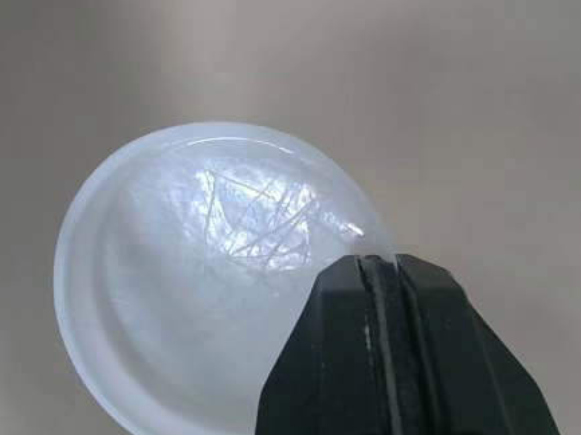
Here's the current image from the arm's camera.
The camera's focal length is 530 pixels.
The estimated depth of point column 74, row 355 from the camera is 107 mm.
Point column 432, row 325 sits 65 mm from the camera.
The offset in depth of point column 193, row 28 relative to point column 332, row 312 is 90 mm.
Point column 452, row 330 and point column 74, row 355 are 77 mm apart.
The distance separating point column 432, row 325 and point column 376, row 385 is roughly 11 mm.
Point column 452, row 330 lies at roughly 65 mm from the camera.
In camera coordinates, point column 148, row 78 has a depth of 160 mm.
